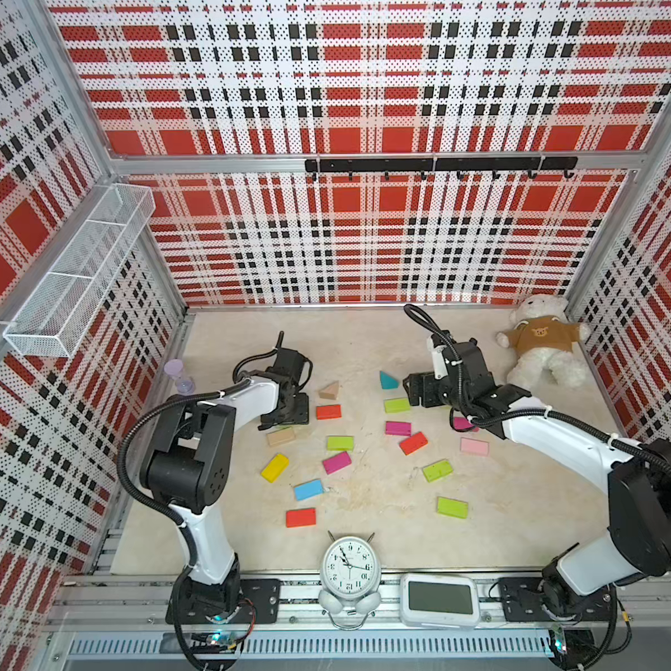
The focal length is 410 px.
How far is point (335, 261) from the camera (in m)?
1.174
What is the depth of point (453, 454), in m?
0.936
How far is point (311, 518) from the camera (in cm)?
84.0
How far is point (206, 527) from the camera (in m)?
0.567
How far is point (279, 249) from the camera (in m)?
1.137
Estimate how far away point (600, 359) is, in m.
1.131
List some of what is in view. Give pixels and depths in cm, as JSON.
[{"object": "blue rectangular block", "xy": [312, 488], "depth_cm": 88.4}, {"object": "magenta rectangular block", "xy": [332, 464], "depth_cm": 91.9}, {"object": "red block", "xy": [299, 518], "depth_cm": 84.8}, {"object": "yellow rectangular block", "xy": [279, 463], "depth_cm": 91.6}]
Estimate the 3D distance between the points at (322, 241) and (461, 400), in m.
0.640
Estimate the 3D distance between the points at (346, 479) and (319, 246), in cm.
61.7
